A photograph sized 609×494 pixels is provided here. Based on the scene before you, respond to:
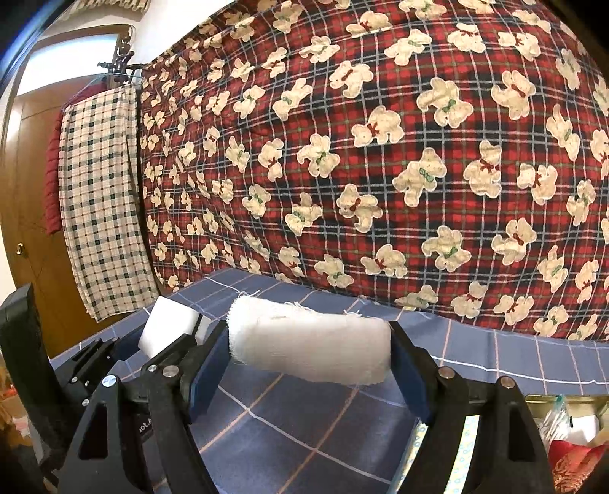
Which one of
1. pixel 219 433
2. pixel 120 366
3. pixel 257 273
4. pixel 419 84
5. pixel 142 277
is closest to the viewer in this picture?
pixel 219 433

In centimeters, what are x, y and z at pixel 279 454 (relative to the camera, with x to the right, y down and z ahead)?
(-2.7, 18.5, 16.7)

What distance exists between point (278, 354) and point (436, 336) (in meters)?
0.299

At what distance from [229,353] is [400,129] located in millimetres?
315

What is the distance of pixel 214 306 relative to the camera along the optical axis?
42.7 cm

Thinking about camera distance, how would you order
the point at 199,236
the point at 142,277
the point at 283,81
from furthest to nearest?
the point at 142,277, the point at 199,236, the point at 283,81

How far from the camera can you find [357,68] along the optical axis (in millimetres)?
252

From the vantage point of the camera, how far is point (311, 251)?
426 millimetres

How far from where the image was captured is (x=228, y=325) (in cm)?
10.5

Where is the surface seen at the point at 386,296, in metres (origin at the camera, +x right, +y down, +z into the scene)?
(0.136, 0.060, 0.385)

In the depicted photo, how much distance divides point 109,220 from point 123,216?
0.069 m

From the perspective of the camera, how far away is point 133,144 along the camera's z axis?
25.28 inches

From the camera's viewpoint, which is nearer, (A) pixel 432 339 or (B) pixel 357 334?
(B) pixel 357 334

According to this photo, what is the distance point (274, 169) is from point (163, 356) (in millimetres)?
345

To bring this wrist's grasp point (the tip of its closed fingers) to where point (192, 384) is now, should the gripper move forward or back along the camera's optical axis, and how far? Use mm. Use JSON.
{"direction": "back", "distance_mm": 64}

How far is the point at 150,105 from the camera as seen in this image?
0.567 m

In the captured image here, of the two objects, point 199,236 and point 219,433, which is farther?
point 199,236

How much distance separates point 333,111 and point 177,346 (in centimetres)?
35.1

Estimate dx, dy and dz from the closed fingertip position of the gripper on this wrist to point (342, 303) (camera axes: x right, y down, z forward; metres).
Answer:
(0.062, 0.038, 0.284)

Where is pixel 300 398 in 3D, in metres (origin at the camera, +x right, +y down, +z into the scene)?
(-0.008, 0.155, 0.233)

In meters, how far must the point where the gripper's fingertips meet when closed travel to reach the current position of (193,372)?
0.073

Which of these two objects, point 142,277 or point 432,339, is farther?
point 142,277

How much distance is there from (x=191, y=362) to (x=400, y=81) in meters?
0.363

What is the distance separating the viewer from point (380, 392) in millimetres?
233

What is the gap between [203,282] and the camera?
53.2 cm

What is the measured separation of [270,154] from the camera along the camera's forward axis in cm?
38.3

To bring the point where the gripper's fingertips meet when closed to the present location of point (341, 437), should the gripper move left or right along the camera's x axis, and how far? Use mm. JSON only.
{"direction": "right", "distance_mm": 33}
